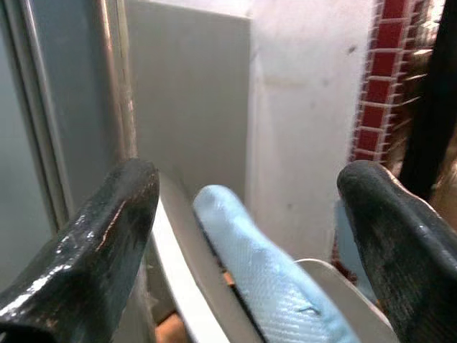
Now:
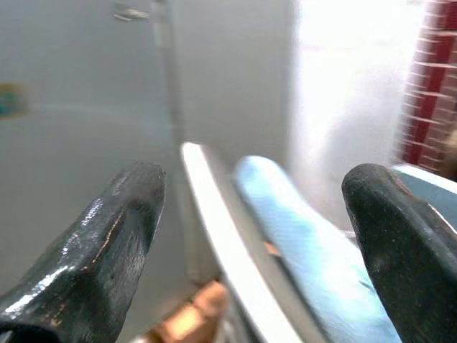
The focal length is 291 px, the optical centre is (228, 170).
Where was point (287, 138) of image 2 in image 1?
[246, 168]
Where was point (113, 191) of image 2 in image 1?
on the gripper
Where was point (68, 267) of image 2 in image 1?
on the gripper
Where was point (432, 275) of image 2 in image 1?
on the gripper
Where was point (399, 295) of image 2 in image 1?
on the gripper
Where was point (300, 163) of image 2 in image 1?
[260, 193]
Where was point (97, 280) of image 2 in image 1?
on the gripper
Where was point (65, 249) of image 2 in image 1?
on the gripper
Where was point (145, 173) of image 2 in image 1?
on the gripper
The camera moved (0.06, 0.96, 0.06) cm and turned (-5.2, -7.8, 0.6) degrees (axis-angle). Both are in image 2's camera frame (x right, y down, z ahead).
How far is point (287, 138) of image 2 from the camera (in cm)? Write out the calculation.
In image 1: (246, 168)
Lens distortion: small
Without the rotation = (246, 168) rotated by (5.2, 7.8, -0.6) degrees = (286, 141)
Disparity in y = 141 − 138 = 3 px, too small to triangulate
Depth by eye ≈ 89.8 cm
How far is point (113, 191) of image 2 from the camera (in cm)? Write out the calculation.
In image 1: it moves with the camera, so can't triangulate
Depth by eye ≈ 7.4 cm
